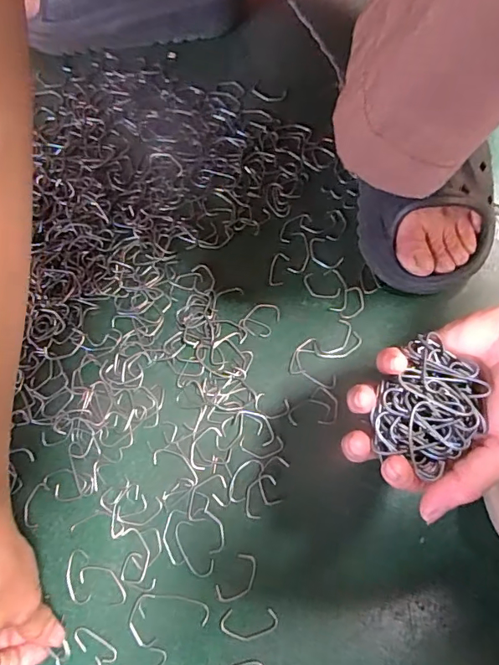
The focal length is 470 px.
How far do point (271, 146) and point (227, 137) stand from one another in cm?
4.4

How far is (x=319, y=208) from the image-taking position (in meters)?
0.438

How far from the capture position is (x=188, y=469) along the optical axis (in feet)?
1.158

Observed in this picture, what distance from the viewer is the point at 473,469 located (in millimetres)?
232

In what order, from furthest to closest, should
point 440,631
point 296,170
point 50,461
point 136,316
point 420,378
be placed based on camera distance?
1. point 296,170
2. point 136,316
3. point 50,461
4. point 440,631
5. point 420,378

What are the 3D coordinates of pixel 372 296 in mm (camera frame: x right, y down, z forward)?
(103, -30, 406)

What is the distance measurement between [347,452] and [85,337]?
0.803 ft

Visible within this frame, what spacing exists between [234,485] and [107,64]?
440mm

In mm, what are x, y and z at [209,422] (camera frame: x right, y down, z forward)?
(-31, 70, 365)

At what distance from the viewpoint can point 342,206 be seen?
0.440 meters

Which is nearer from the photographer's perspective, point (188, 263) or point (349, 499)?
point (349, 499)

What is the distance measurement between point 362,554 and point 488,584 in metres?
0.088

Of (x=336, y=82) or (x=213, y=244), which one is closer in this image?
(x=213, y=244)

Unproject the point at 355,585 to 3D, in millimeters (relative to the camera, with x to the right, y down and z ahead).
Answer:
(75, 178, 329)

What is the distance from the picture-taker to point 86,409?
0.368 meters

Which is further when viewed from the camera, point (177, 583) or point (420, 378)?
point (177, 583)

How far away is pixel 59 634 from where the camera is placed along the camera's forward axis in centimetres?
29.5

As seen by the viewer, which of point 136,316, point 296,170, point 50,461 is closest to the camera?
point 50,461

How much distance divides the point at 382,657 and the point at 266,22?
1.919 ft

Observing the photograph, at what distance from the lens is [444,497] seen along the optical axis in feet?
0.764

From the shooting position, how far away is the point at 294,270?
41.5cm

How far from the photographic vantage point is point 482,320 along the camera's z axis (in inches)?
10.17

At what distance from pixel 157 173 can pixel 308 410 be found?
0.257 metres
